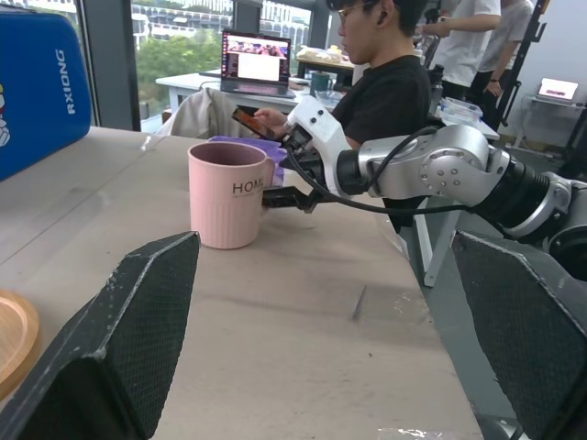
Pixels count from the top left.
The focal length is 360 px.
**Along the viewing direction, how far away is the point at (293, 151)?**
38.4 cm

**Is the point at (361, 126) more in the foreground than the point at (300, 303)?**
no

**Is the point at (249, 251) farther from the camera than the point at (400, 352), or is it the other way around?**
the point at (249, 251)

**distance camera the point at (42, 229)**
36.6 cm

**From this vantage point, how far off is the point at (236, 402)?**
22.4 cm

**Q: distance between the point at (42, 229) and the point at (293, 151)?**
27.1 cm

